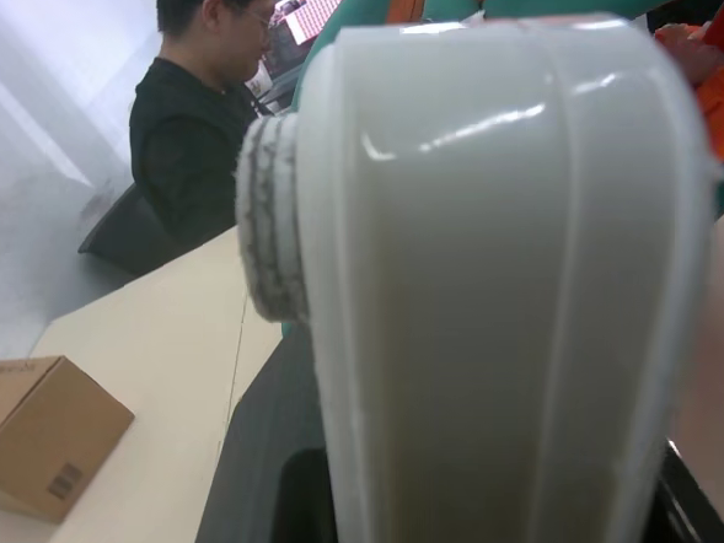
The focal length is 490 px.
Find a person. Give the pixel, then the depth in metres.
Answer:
(200, 106), 0.838 metres

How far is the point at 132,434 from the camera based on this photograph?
0.48 m

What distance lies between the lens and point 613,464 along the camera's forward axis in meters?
0.06

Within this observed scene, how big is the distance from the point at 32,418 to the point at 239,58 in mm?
685

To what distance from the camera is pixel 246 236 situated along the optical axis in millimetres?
64

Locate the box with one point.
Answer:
[48,439]

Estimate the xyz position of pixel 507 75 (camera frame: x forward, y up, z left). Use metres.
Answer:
(0.057, 0.023, -0.017)

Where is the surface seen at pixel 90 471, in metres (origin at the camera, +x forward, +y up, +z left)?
(0.452, -0.189, 0.256)

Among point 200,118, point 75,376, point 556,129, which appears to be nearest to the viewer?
point 556,129

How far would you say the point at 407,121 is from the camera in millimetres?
57

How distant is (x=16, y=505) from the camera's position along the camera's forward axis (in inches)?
16.92

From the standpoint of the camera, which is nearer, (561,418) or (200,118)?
(561,418)

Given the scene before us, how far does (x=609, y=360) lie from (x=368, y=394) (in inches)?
1.18

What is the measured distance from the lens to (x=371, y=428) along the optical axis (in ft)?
0.20

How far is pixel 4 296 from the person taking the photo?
0.77 m

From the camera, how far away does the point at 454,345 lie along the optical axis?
0.06 meters

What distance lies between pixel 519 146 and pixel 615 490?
48mm

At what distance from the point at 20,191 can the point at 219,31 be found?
1.523 feet
